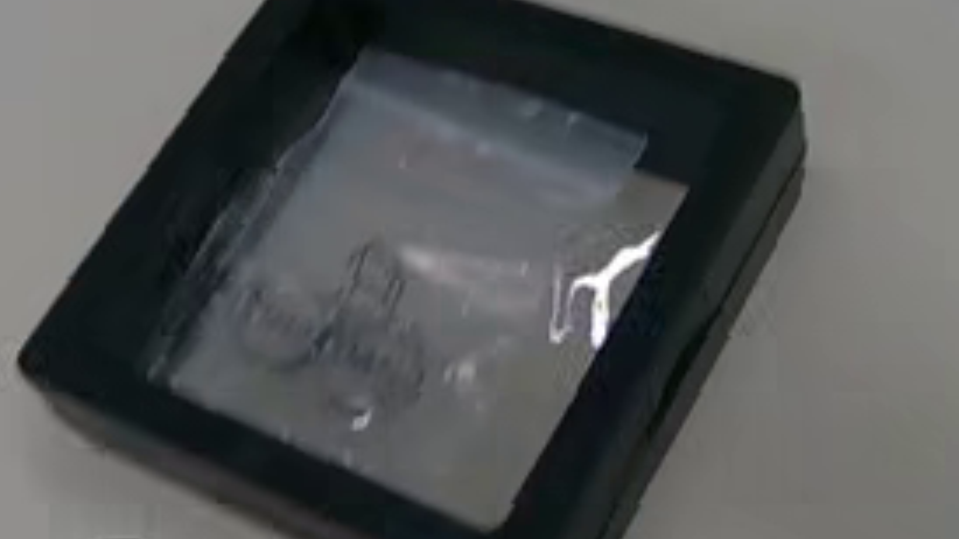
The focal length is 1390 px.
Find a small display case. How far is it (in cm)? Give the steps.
Location: (414, 292)
Endpoints: (282, 524), (547, 7)
Apparent span = √((547 - 282)² + (524 - 7)²) = 581 px
Physical span ≈ 7.0 cm
Depth = focal length · physical span / apparent span = 1390 · 7.0 / 581 = 16.7 cm
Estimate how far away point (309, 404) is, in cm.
16.5
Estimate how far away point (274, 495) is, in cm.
15.0
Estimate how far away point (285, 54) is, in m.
0.175
